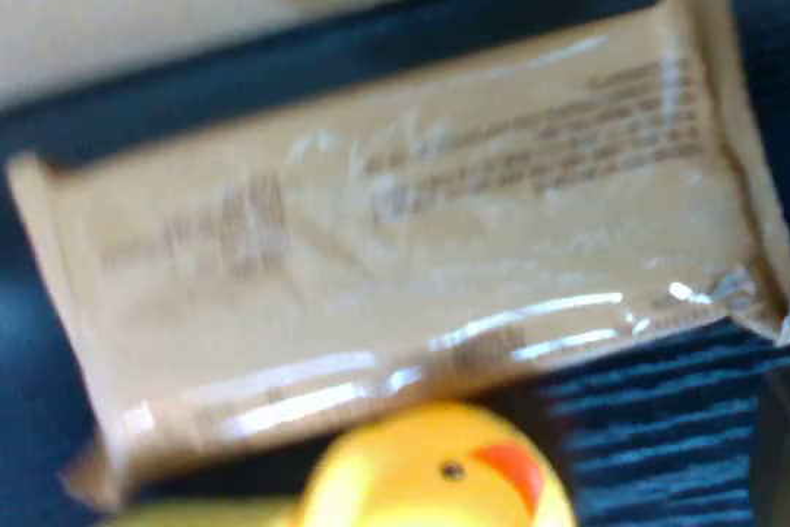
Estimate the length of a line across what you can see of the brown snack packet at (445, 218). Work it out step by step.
True span ~ 12.8 cm
Edges: (59, 314), (759, 141)
Span in pixels = sqrt((759 - 59)**2 + (314 - 141)**2) = 721 px
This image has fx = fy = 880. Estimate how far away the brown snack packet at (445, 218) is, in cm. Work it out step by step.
Depth = focal length * true span / span in pixels = 880 * 12.8 / 721 = 15.6 cm
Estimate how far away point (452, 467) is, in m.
0.14
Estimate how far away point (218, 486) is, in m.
0.18
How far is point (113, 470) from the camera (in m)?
0.16
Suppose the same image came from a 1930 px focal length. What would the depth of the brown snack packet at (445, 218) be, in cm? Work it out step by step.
Depth = focal length * true span / span in pixels = 1930 * 12.8 / 721 = 34.3 cm
